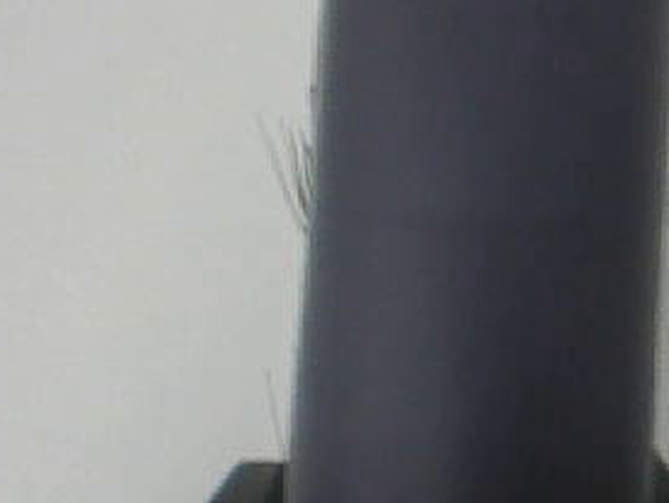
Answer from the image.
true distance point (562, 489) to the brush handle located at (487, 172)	2.4cm
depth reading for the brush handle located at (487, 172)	9.1cm
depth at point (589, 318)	9.2cm
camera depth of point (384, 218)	9.4cm
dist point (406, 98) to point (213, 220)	23.3cm
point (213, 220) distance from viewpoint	32.4cm
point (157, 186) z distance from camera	32.4cm
